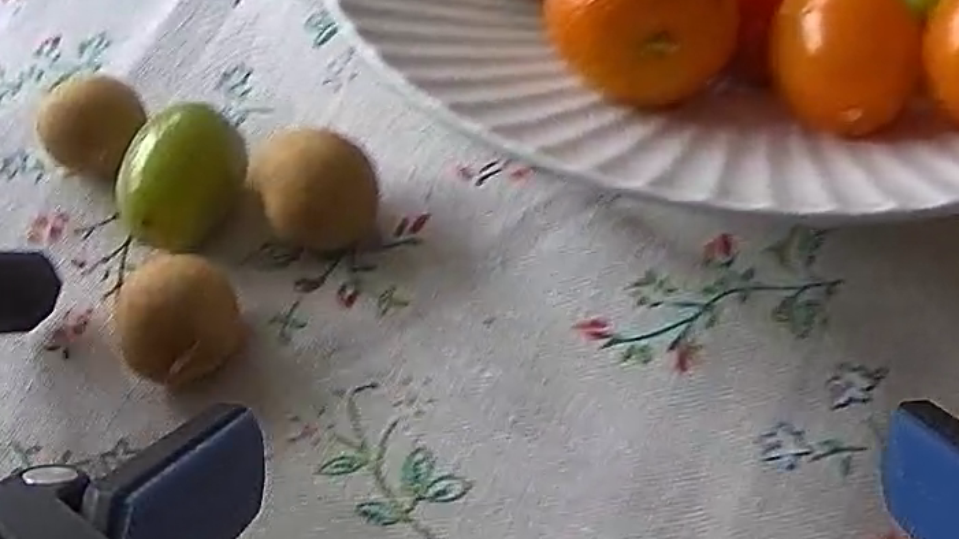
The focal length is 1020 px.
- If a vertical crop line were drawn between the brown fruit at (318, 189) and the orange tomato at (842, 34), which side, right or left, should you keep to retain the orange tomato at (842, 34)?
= right
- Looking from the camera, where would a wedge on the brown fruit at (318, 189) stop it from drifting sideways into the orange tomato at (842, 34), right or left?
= right
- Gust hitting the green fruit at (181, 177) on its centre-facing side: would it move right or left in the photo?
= left
